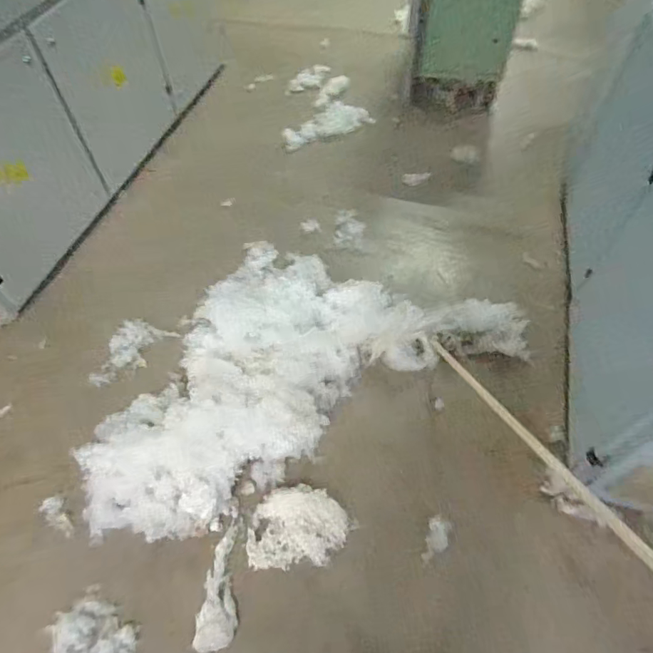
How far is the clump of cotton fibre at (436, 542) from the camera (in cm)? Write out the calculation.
Opposite edges: (437, 515), (427, 563)
True size ≈ 13.3 cm
Apparent size = √((437 - 427)² + (563 - 515)²) = 49 px
Focal length ≈ 470 px
Distance from the camera = focal length × true size / apparent size = 470 × 13.3 / 49 = 127.6 cm
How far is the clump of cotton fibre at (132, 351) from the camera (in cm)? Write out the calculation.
Opposite edges: (94, 385), (164, 329)
True size ≈ 31.3 cm
Apparent size = √((164 - 94)² + (385 - 329)²) = 90 px
Distance from the camera = focal length × true size / apparent size = 470 × 31.3 / 90 = 163.5 cm
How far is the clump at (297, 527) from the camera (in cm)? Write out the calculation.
Opposite edges: (247, 527), (350, 527)
True size ≈ 28.1 cm
Apparent size = 350 - 247 = 103 px
Distance from the camera = focal length × true size / apparent size = 470 × 28.1 / 103 = 128.2 cm
